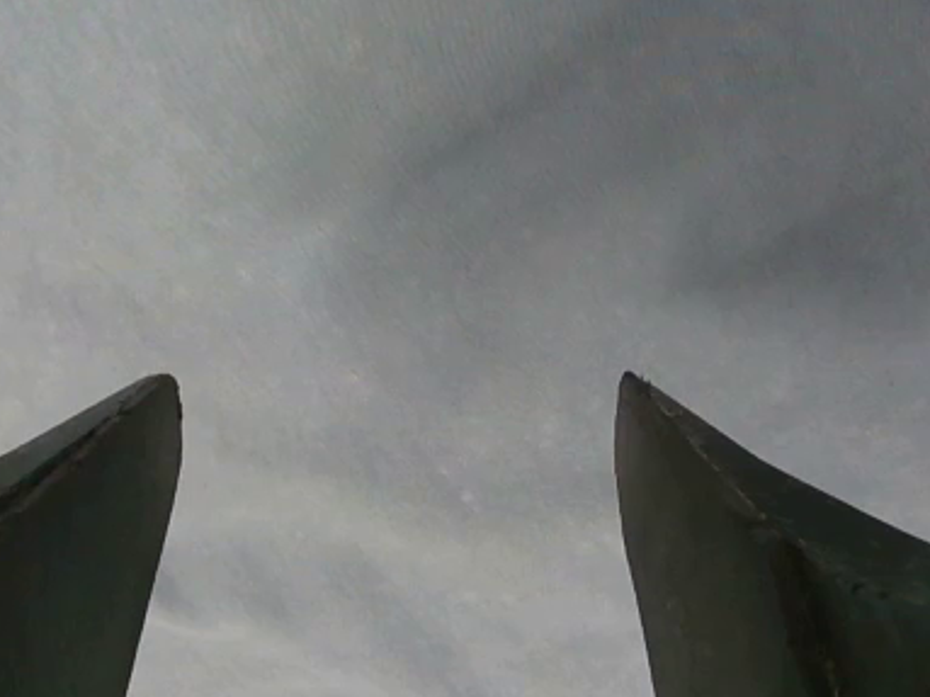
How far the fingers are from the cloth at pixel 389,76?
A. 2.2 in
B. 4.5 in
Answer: A
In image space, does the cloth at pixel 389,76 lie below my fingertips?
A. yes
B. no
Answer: B
